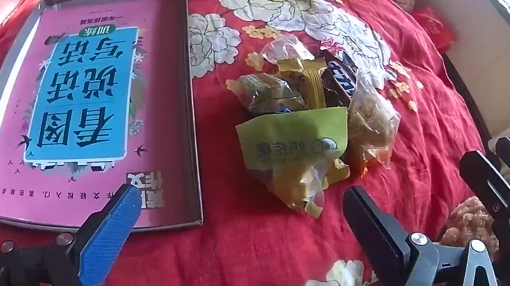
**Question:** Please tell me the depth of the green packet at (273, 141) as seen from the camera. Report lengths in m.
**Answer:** 0.174

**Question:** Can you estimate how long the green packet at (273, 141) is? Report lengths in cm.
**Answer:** 7.6

